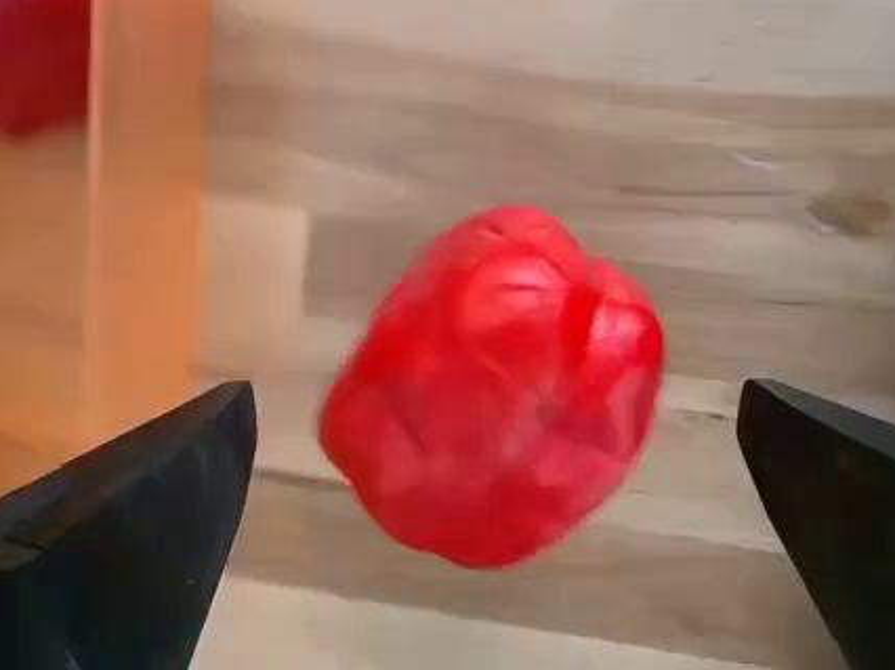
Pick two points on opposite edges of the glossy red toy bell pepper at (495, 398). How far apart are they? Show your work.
Real size ≈ 7.9 cm
Edges: (387, 534), (605, 261)
Size in pixels = sqrt((605 - 387)^2 + (534 - 261)^2) = 349 px
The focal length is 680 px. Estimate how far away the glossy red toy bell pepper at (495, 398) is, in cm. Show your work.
Depth = focal length * real size / size in pixels = 680 * 7.9 / 349 = 15.4 cm
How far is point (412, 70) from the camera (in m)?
0.197
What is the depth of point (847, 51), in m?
0.188
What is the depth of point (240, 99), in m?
0.201
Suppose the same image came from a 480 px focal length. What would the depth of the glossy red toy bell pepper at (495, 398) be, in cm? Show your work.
Depth = focal length * real size / size in pixels = 480 * 7.9 / 349 = 10.9 cm
